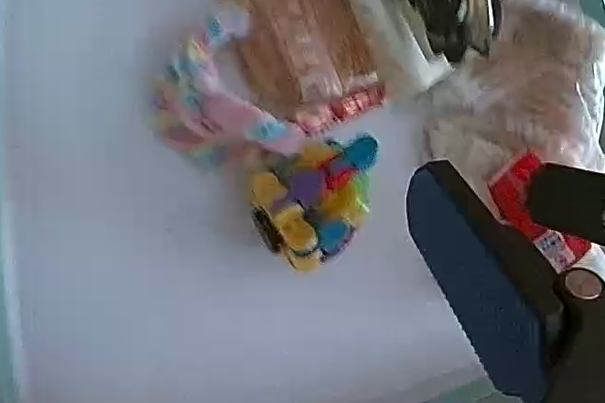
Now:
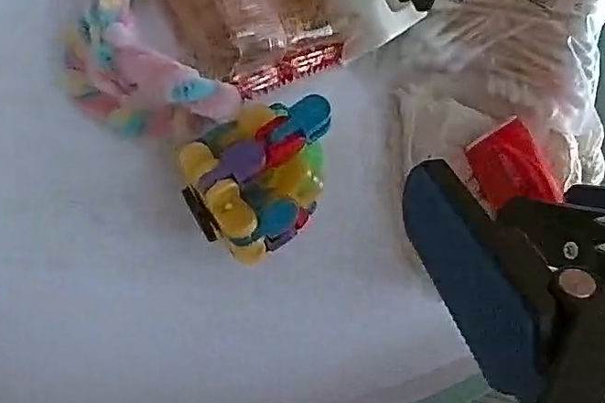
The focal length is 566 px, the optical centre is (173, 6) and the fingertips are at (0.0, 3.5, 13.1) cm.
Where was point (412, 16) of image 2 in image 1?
[444, 67]
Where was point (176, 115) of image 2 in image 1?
[250, 150]
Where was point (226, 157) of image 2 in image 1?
[293, 185]
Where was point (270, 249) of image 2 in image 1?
[323, 260]
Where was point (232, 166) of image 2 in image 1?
[298, 193]
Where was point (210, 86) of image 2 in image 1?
[283, 128]
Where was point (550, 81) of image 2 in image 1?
[560, 120]
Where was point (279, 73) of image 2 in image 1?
[333, 114]
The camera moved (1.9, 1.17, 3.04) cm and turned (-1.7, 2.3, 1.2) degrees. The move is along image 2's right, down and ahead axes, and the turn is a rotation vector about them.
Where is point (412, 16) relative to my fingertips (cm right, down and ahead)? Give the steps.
In image 1: (444, 67)
Lens distortion: too large to triangulate
Estimated depth: about 17.5 cm
Right of the camera: about 7.9 cm
Down from the camera: about 0.3 cm
From the fingertips = (right, down, depth) - fingertips = (7.9, 0.3, 17.5) - (0.0, 3.5, 13.1) = (7.9, -3.2, 4.4) cm
Would closing now pinch that exact spot? no
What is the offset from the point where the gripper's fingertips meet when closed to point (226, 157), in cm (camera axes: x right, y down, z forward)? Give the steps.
In image 1: (293, 185)
Lens distortion: too large to triangulate
Estimated depth: about 14.2 cm
Right of the camera = (x - centre x) * depth / focal length = (226 - 173) * 14.2 / 566 = 1.3 cm
Down from the camera = (y - centre y) * depth / focal length = (157 - 6) * 14.2 / 566 = 3.8 cm
From the fingertips = (right, down, depth) - fingertips = (1.3, 3.8, 14.2) - (0.0, 3.5, 13.1) = (1.3, 0.3, 1.1) cm
Would closing now pinch that exact spot? maybe
